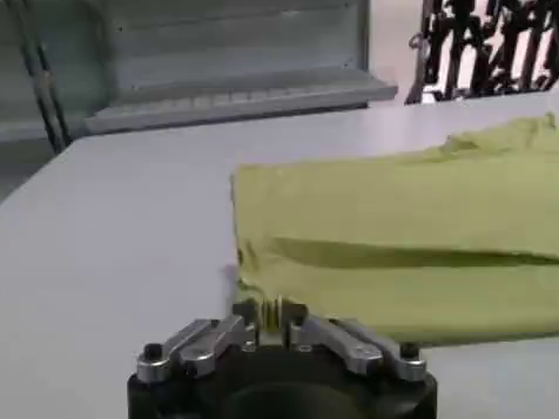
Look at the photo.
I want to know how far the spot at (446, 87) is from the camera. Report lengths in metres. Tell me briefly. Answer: Roughly 1.273 m from the viewpoint.
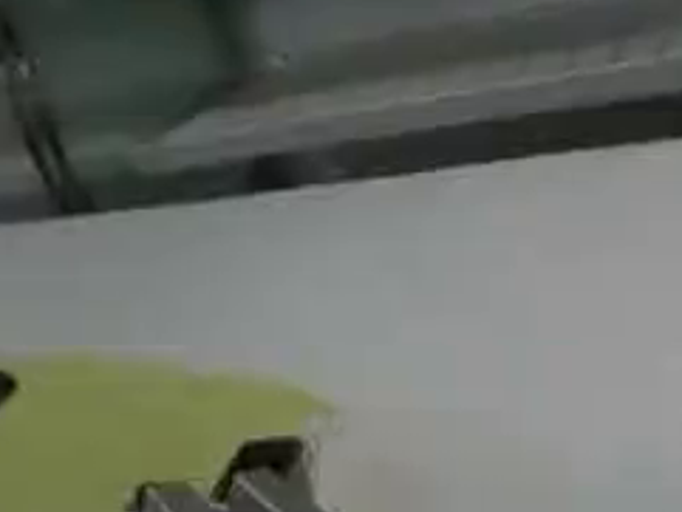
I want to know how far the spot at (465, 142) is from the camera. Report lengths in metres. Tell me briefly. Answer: Roughly 1.479 m from the viewpoint.
